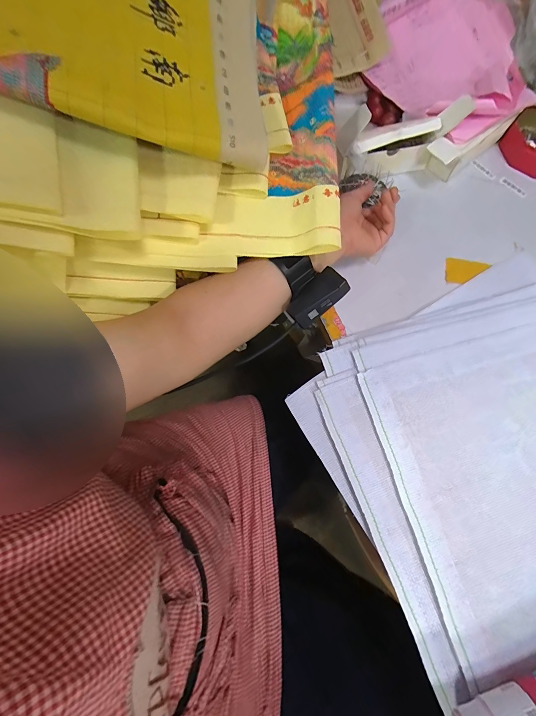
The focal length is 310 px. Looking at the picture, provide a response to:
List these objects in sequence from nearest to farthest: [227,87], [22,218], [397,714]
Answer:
[22,218], [227,87], [397,714]

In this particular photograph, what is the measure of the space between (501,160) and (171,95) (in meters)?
0.512

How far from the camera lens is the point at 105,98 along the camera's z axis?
0.265 meters

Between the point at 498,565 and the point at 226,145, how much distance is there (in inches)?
19.13

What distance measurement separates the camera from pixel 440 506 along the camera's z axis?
315 mm

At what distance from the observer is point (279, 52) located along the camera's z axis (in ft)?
1.167

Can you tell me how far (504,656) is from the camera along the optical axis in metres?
0.275

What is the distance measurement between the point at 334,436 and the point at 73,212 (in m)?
0.326

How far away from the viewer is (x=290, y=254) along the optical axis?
332 millimetres

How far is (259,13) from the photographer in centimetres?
34.8

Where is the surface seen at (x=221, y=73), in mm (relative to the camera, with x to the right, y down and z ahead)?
(-44, -278, 304)

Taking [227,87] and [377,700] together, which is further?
[377,700]

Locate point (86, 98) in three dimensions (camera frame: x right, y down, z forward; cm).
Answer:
(-14.3, -20.7, 25.9)

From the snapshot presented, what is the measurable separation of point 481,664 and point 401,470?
0.176 meters

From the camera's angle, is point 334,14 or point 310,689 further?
point 334,14

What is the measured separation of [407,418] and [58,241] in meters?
0.380

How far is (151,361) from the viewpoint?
308mm

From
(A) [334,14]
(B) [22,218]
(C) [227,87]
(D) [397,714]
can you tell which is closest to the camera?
(B) [22,218]

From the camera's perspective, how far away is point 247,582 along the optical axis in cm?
41.7

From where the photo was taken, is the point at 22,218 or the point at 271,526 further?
the point at 271,526

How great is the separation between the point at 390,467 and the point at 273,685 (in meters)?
0.300

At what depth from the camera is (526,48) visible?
471 millimetres

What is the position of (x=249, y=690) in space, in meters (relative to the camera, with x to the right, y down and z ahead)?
(-0.018, 0.387, 0.373)
